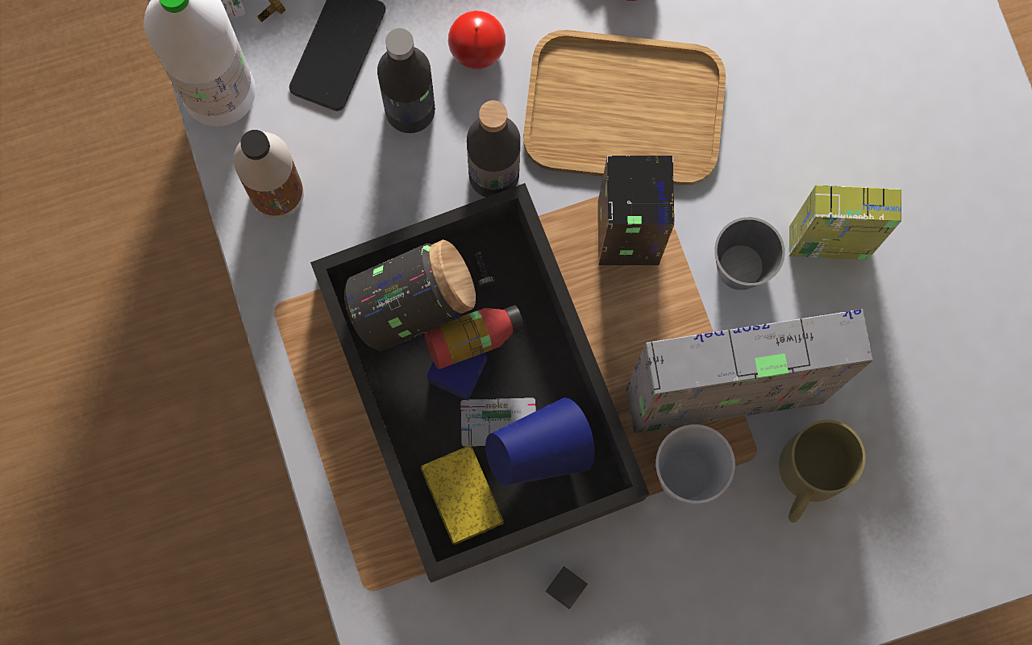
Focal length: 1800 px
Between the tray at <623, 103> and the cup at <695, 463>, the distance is 0.44 m.
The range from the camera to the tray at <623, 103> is 2.14 m.
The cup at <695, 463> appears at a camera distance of 2.06 m.
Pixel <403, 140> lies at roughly 2.14 m from the camera.
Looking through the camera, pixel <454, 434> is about 2.07 m away.
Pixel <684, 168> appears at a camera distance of 2.13 m.
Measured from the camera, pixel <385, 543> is 2.04 m away.
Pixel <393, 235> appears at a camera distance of 2.04 m.
